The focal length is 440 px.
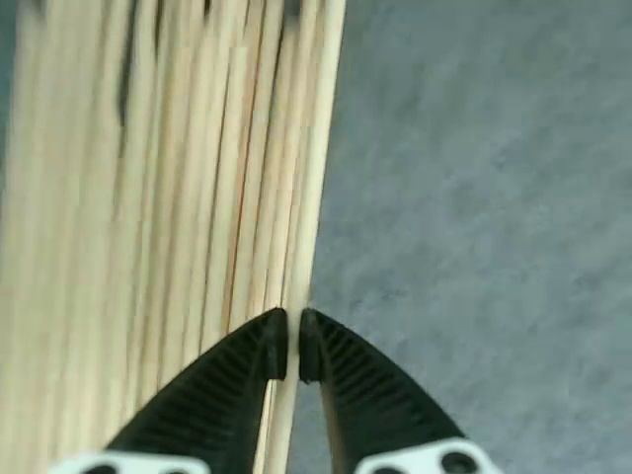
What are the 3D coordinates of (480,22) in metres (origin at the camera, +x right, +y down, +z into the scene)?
(0.054, -0.076, 0.158)

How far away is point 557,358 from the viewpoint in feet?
0.546

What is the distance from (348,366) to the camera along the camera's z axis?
0.103 meters

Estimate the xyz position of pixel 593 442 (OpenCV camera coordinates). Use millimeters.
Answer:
(100, 78, 168)

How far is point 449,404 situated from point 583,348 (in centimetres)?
5.5

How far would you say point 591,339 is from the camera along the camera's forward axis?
0.168 metres

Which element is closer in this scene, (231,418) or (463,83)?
(231,418)

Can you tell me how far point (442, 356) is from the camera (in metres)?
0.162

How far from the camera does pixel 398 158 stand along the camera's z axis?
159 mm

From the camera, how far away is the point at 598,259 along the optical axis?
168 mm

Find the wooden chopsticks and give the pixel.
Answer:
[179,197]

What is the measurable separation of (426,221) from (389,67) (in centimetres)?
5.6

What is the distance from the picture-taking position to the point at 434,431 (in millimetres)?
83

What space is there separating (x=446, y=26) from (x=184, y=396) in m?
0.144

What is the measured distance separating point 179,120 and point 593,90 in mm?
148

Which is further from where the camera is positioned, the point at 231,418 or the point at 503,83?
the point at 503,83

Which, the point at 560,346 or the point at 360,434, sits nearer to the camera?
the point at 360,434

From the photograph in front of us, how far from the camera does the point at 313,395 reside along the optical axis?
15.8 cm
